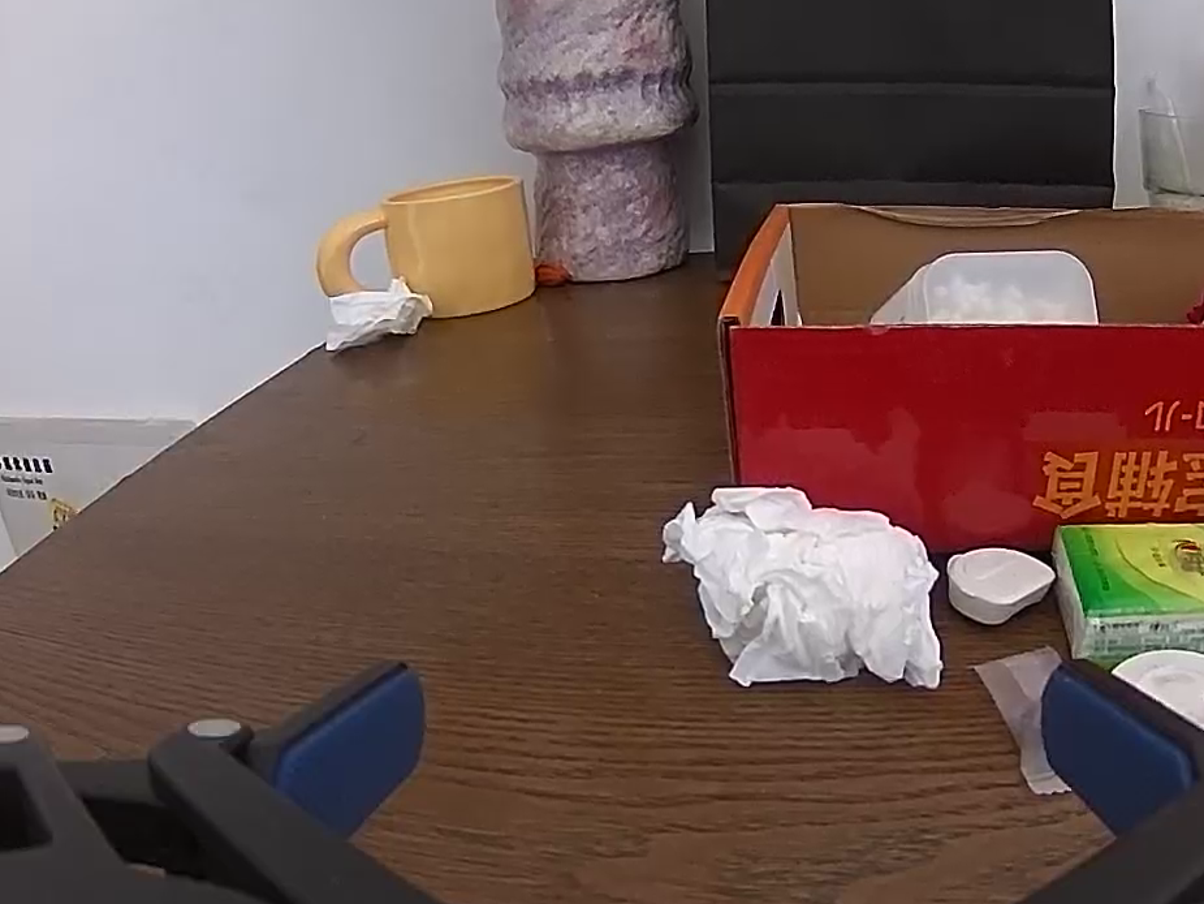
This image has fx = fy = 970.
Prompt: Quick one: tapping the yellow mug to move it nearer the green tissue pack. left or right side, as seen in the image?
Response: left

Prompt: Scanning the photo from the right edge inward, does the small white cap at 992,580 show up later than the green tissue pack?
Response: yes

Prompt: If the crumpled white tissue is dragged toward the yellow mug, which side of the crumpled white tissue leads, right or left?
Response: left

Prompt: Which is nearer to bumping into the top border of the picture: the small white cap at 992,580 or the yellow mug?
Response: the yellow mug

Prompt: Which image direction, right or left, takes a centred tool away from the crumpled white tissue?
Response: left

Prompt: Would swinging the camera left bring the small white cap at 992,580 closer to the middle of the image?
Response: no

